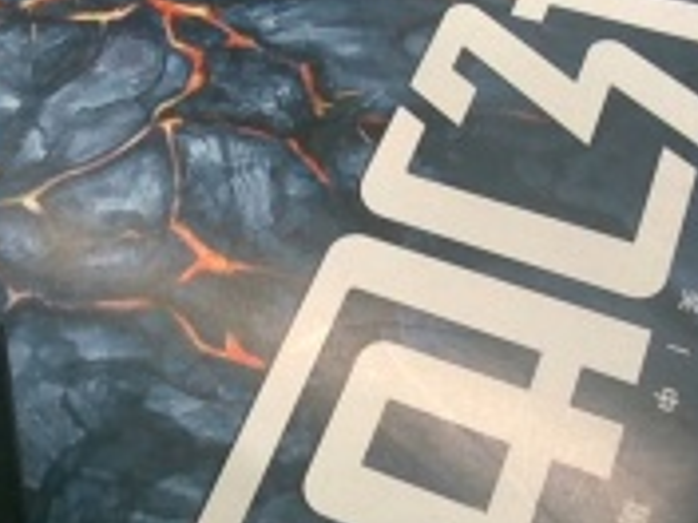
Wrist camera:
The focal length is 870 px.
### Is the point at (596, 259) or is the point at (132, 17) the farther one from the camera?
The point at (132, 17).

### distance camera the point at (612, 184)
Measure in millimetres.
119 millimeters.

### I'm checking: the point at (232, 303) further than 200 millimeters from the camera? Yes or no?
No.

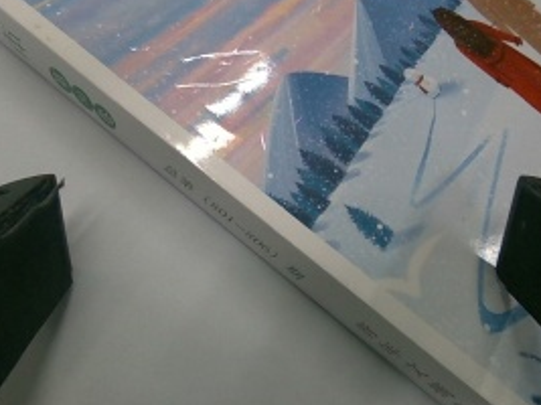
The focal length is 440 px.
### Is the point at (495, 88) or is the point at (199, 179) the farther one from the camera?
The point at (495, 88).

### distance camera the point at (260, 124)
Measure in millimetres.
103 millimeters.

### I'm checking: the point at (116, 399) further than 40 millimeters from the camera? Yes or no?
Yes.

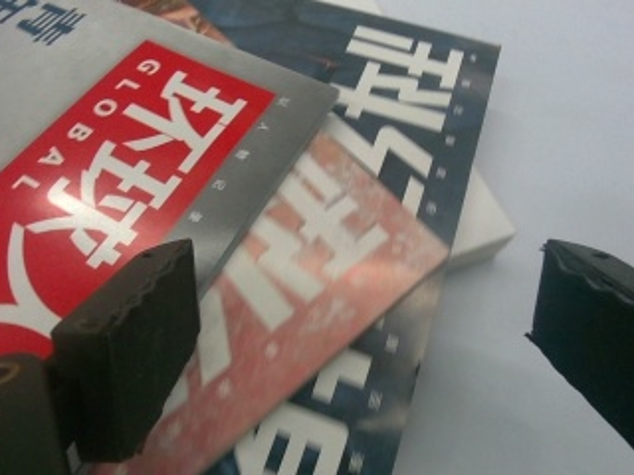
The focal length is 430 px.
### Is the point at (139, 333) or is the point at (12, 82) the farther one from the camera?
The point at (12, 82).

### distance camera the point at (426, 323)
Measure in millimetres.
111 millimeters.

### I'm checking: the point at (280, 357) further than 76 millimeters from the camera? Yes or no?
Yes.

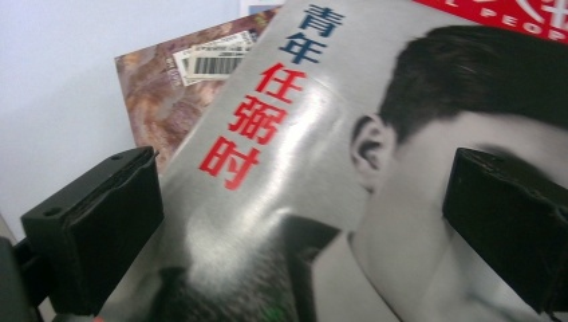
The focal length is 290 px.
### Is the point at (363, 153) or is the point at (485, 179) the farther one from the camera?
The point at (363, 153).

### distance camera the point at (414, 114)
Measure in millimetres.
100 millimeters.

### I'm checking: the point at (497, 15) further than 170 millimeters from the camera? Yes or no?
No.

